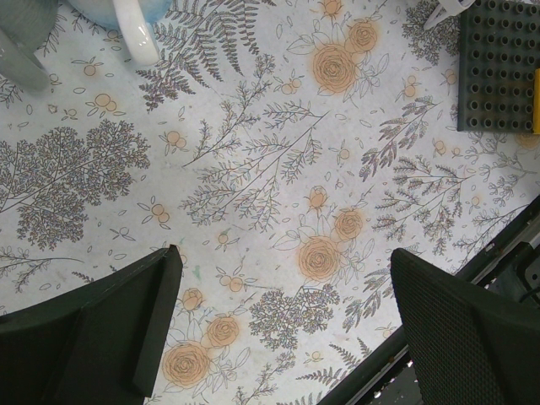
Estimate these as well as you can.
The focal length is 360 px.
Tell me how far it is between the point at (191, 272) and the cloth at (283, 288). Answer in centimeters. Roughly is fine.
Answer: It's about 8cm.
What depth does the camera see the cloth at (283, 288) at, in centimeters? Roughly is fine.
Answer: 33cm or so.
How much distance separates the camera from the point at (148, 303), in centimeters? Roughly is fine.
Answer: The depth is 12cm.
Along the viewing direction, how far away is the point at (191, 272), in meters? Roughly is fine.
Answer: Maybe 0.31m.
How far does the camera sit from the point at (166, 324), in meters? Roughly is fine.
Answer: The point at (166, 324) sits about 0.14m away.
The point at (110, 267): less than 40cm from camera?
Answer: Yes
